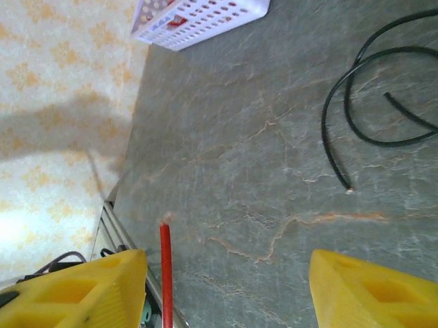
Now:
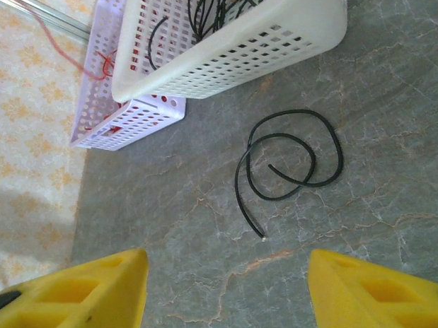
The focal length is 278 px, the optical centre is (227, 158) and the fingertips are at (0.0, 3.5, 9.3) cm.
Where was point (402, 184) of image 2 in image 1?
out of view
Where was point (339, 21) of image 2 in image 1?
out of view
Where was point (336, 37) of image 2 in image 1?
out of view
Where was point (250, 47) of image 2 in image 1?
out of view
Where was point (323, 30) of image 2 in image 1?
out of view
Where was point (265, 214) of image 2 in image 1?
[359, 160]
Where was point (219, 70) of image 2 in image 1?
out of view
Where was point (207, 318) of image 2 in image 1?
[254, 256]
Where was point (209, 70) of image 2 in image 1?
out of view
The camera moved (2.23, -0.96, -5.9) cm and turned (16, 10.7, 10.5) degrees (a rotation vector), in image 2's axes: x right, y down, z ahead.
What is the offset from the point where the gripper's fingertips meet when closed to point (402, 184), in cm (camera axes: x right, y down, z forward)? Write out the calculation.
In image 1: out of view, so can't triangulate
Depth by eye ≈ 17.8 cm
Right of the camera ≈ 11.4 cm
Down from the camera ≈ 1.6 cm
From the fingertips = (right, down, depth) − fingertips = (11.4, 1.6, 17.8) − (0.0, 3.5, 9.3) = (11.4, -1.9, 8.5) cm
Would closing now pinch that exact spot? no
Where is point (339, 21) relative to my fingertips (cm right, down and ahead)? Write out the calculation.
In image 1: out of view, so can't triangulate
Depth by eye ≈ 20.6 cm
Right of the camera ≈ 8.4 cm
Down from the camera ≈ -10.3 cm
From the fingertips = (right, down, depth) − fingertips = (8.4, -10.3, 20.6) − (0.0, 3.5, 9.3) = (8.4, -13.8, 11.3) cm
Would closing now pinch that exact spot? no
